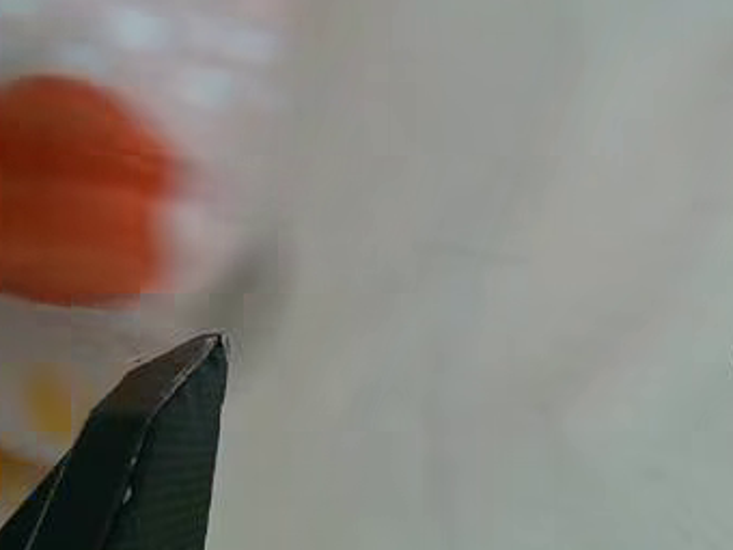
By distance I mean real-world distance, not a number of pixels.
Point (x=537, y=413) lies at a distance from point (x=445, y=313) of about 4.7 cm.
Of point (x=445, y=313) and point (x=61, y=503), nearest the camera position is point (x=61, y=503).
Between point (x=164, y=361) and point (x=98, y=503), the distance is 2.7 cm.
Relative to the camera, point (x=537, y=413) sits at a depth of 30.2 cm.
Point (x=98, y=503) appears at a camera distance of 7.8 cm.
